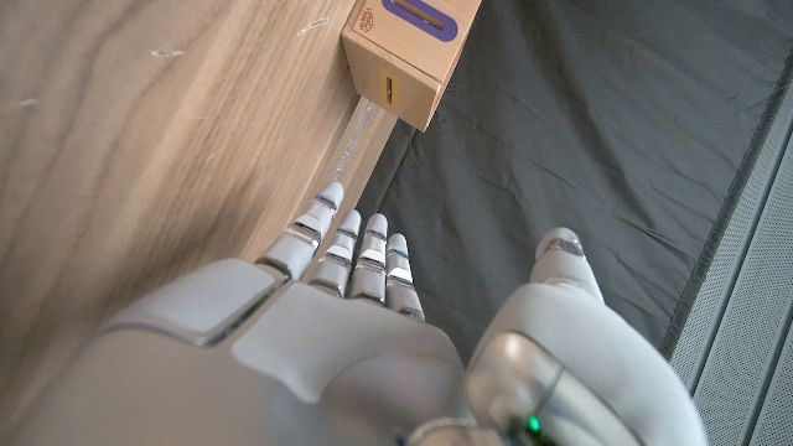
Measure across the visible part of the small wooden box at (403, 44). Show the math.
Physical span ≈ 9.3 cm
Edges: (347, 19), (453, 66)
Span in the image = √((453 - 347)² + (66 - 19)²) = 116 px
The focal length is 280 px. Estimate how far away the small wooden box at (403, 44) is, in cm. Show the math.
Distance from the camera = focal length · physical span / span in the image = 280 · 9.3 / 116 = 22.4 cm
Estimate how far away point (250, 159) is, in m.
0.19
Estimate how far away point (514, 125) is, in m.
0.68
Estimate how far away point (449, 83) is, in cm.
67.4
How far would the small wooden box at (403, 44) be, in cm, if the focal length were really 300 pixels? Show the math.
Distance from the camera = focal length · physical span / span in the image = 300 · 9.3 / 116 = 24.1 cm
